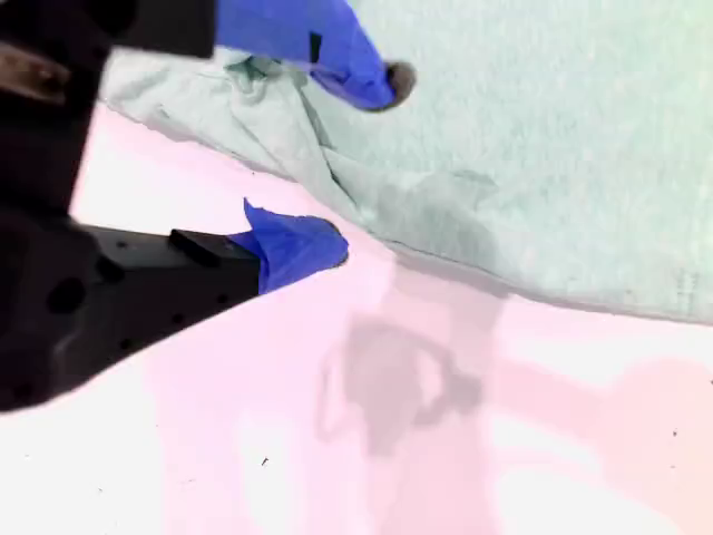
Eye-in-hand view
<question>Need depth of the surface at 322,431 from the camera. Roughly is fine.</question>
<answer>7 inches</answer>
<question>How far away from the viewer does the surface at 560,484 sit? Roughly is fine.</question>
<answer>5 inches</answer>
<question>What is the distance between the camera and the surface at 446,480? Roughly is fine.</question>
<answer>5 inches</answer>
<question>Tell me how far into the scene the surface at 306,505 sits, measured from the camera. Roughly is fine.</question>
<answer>7 inches</answer>
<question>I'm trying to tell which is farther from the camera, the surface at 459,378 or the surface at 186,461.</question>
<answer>the surface at 186,461</answer>
